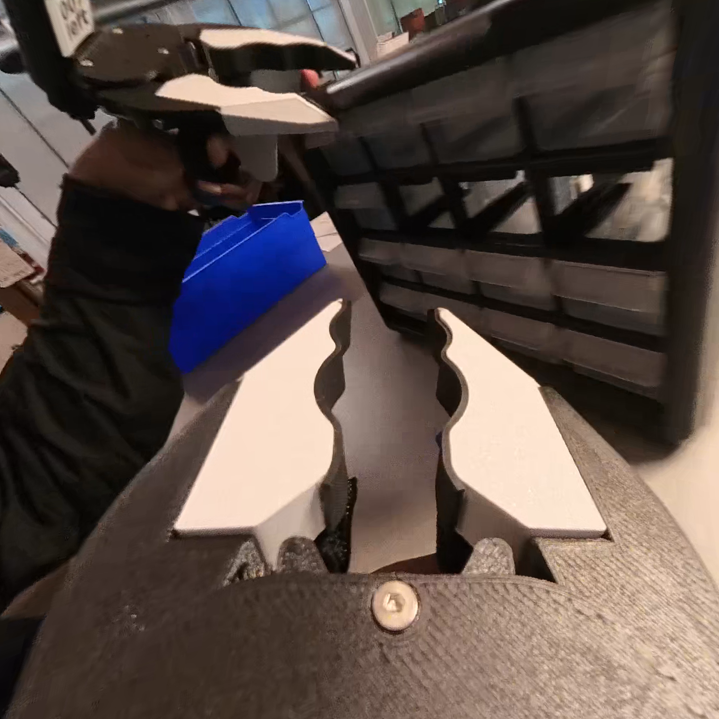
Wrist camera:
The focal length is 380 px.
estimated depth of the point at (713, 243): 12 centimeters
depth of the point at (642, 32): 9 centimeters
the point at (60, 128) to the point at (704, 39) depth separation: 498 centimeters
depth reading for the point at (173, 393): 38 centimeters
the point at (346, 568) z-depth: 24 centimeters
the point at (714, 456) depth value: 18 centimeters
